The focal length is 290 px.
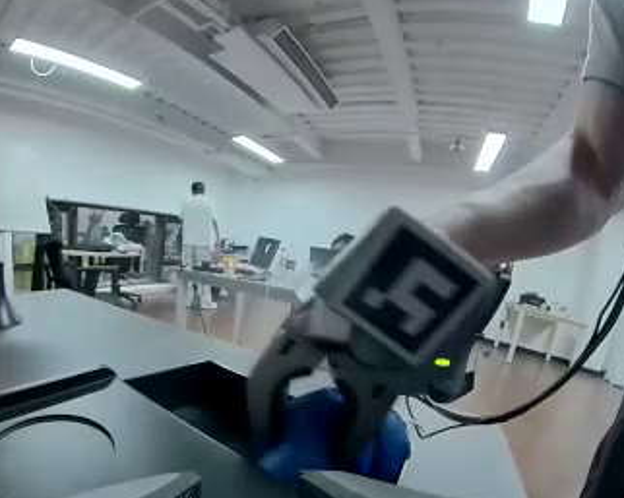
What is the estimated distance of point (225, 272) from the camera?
5.428ft

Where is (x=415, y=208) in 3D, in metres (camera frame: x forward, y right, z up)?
(4.468, 1.523, 0.621)

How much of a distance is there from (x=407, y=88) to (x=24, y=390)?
11.887 ft

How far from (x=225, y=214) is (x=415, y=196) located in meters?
3.035

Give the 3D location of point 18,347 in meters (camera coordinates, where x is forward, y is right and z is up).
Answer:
(0.314, -0.484, -0.141)

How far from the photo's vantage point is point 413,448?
290 millimetres

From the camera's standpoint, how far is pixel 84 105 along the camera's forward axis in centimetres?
261.0

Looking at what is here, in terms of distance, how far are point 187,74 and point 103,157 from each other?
150.9cm

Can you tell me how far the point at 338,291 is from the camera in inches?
6.14

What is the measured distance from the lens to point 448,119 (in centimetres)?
378.6

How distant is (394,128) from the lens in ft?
13.922

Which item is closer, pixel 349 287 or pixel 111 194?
pixel 349 287

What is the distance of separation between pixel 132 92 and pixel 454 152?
4432 mm

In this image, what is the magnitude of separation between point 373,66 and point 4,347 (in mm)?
3540

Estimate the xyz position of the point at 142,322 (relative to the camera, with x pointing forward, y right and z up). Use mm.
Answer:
(572, -380, -156)

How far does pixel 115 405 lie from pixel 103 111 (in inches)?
152.94

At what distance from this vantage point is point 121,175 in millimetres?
3410

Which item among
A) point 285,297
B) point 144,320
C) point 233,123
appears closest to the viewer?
point 144,320

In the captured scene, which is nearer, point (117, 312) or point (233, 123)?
point (117, 312)

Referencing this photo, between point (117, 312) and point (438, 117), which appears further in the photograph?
point (438, 117)

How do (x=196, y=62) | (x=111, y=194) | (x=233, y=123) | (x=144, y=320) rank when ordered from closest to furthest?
(x=144, y=320), (x=196, y=62), (x=111, y=194), (x=233, y=123)

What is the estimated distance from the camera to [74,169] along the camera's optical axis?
9.390ft

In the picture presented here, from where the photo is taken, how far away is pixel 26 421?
108mm
